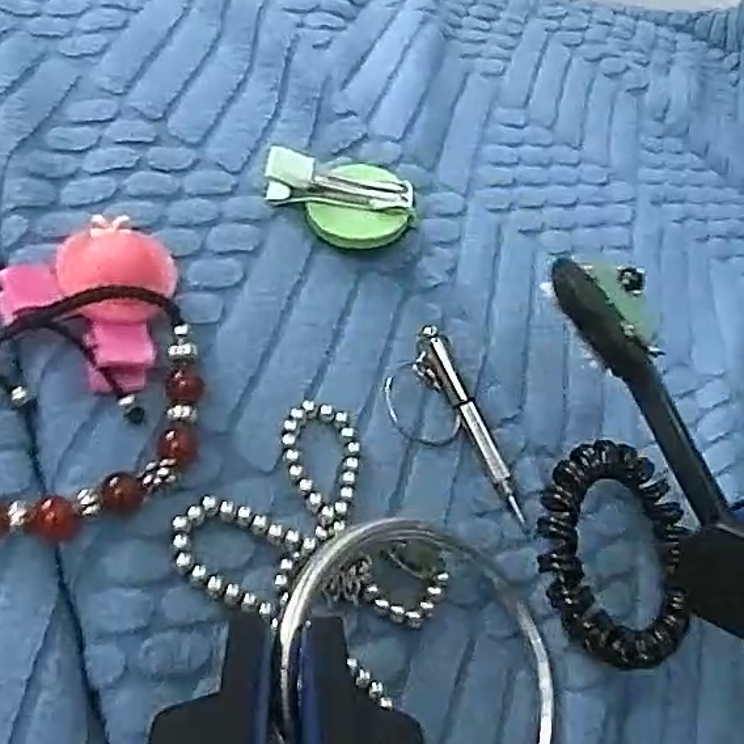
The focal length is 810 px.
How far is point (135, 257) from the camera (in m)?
0.153
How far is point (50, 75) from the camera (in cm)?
18.1
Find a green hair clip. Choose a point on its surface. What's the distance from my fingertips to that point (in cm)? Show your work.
Where the fingertips would meet: at (277, 642), depth ≈ 13.1 cm
Green hair clip: at (358, 199), depth ≈ 18.0 cm
Forward = object depth − fingertip depth = 18.0 − 13.1 = 4.9 cm
Right of the fingertips ≈ 1.9 cm
Down from the fingertips ≈ -8.9 cm
Total distance = √(forward² + right² + down²) = √(4.9² + 1.9² + (-8.9)²) = 10.3 cm
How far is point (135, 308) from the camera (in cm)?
14.9
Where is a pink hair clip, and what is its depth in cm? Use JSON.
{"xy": [117, 262], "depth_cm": 15.0}
